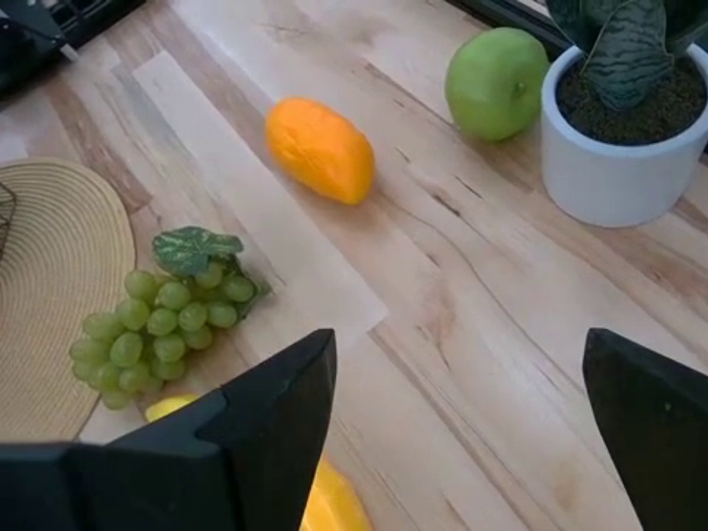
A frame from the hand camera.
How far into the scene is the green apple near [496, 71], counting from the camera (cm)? The camera sees the green apple near [496, 71] at a depth of 30.9 cm.
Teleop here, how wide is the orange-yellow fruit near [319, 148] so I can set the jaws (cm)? The orange-yellow fruit near [319, 148] is approximately 5.5 cm in width.
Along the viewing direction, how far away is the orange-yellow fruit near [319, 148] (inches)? Relative to the camera, the orange-yellow fruit near [319, 148] sits at a depth of 13.0 in.
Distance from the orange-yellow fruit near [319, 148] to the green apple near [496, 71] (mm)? The green apple near [496, 71] and the orange-yellow fruit near [319, 148] sit about 128 mm from each other.
